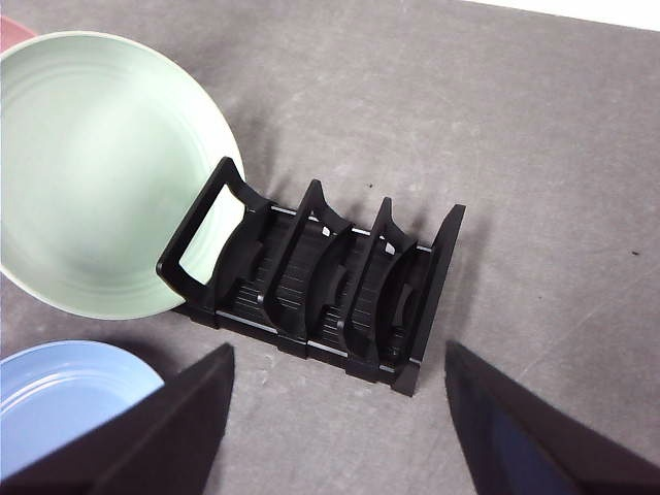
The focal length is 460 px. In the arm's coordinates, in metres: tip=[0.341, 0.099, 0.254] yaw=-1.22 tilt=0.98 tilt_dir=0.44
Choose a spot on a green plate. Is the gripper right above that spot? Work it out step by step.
Green plate: at (94, 165)
Where the gripper would land: (378, 485)
Error right in the picture ~ -0.192 m
Error up in the picture ~ 0.195 m
Picture right, in the arm's axes = (cos(yaw), sin(yaw)) = (cos(-1.22), sin(-1.22)) = (0.344, -0.939)
Picture up, in the arm's axes = (-sin(yaw), cos(yaw)) = (0.939, 0.344)
Move = error right * picture right + error up * picture up = -0.192 * (0.344, -0.939) + 0.195 * (0.939, 0.344) = (0.117, 0.247) m
Goal = tip + move = (0.341, 0.099) + (0.117, 0.247) = (0.458, 0.346) m
Distance to move = sqrt(0.117**2 + 0.247**2) = 0.273 m
Lined up (within 0.02 m)? 0.273 >= 0.02, so no
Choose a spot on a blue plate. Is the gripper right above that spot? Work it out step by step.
Blue plate: at (61, 388)
Where the gripper would land: (378, 485)
Error right in the picture ~ -0.229 m
Error up in the picture ~ 0.062 m
Picture right, in the arm's axes = (cos(yaw), sin(yaw)) = (cos(-1.22), sin(-1.22)) = (0.344, -0.939)
Picture up, in the arm's axes = (-sin(yaw), cos(yaw)) = (0.939, 0.344)
Move = error right * picture right + error up * picture up = -0.229 * (0.344, -0.939) + 0.062 * (0.939, 0.344) = (-0.021, 0.236) m
Goal = tip + move = (0.341, 0.099) + (-0.021, 0.236) = (0.320, 0.335) m
Distance to move = sqrt((-0.021)**2 + 0.236**2) = 0.237 m
Lined up (within 0.02 m)? 0.237 >= 0.02, so no
